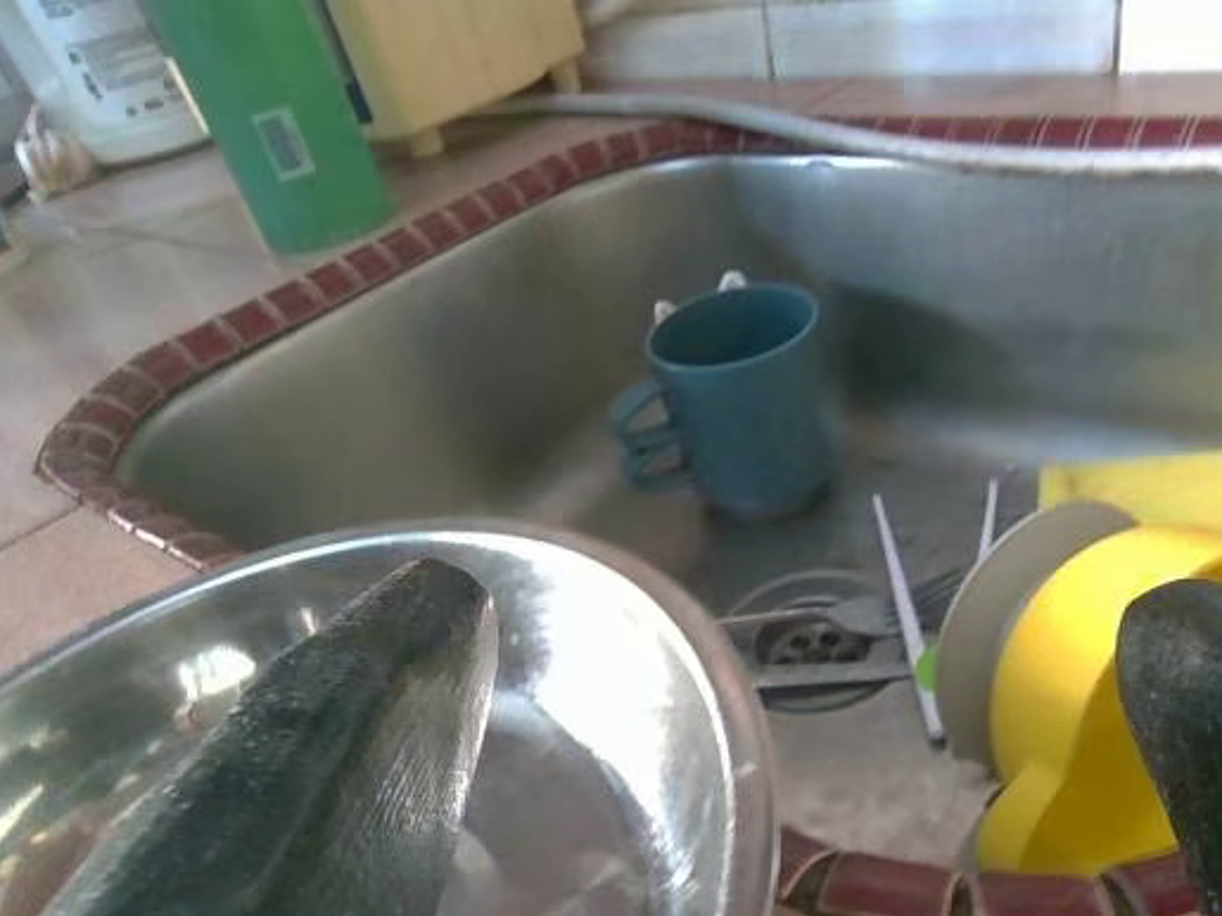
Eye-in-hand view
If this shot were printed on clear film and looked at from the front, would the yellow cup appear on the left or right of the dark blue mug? right
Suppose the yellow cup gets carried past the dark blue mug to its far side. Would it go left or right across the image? left
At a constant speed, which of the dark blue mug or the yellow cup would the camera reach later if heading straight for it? the dark blue mug
